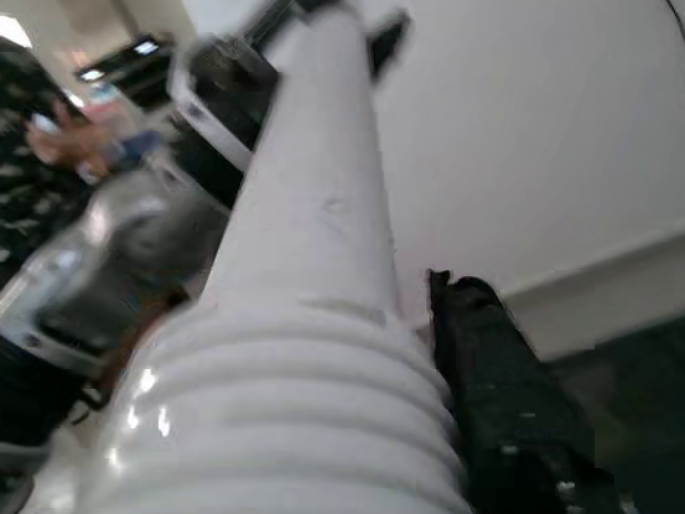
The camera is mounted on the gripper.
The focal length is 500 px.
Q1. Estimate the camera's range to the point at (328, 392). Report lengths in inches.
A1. Somewhere near 2.7 in.

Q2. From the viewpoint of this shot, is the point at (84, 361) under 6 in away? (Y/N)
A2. N

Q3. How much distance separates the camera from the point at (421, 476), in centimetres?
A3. That's 6.2 cm.

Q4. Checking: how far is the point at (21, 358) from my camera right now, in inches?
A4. Depth: 10.0 in.

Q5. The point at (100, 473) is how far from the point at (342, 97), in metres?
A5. They're about 0.159 m apart.

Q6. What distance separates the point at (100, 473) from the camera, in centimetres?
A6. 7.1 cm.

